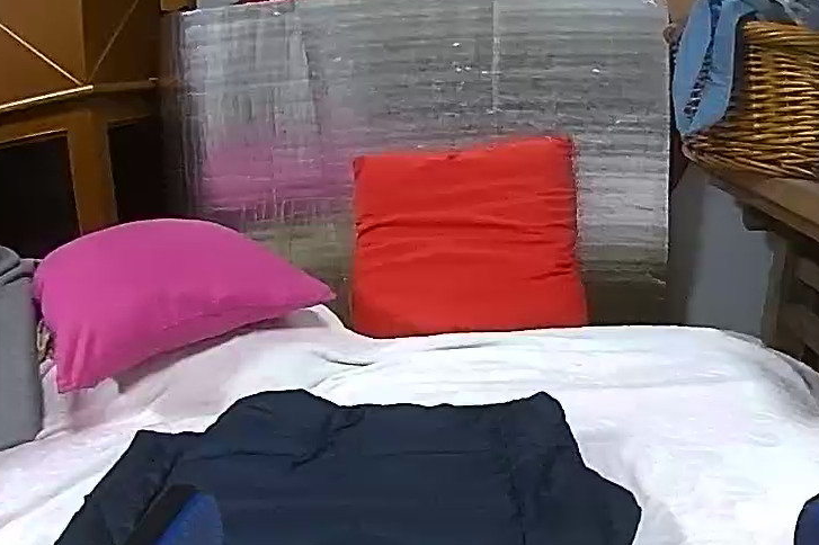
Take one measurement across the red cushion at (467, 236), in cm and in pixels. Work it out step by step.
Physical size ≈ 38.6 cm
Opposite edges: (356, 243), (576, 231)
Size in the image = sqrt((576 - 356)^2 + (243 - 231)^2) = 220 px
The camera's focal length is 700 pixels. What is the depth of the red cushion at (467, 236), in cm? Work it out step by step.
Depth = focal length * physical size / size in the image = 700 * 38.6 / 220 = 122.8 cm
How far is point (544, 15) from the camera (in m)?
1.197
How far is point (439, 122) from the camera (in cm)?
127.2
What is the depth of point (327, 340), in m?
0.978
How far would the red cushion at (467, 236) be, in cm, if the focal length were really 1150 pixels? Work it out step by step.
Depth = focal length * physical size / size in the image = 1150 * 38.6 / 220 = 201.8 cm
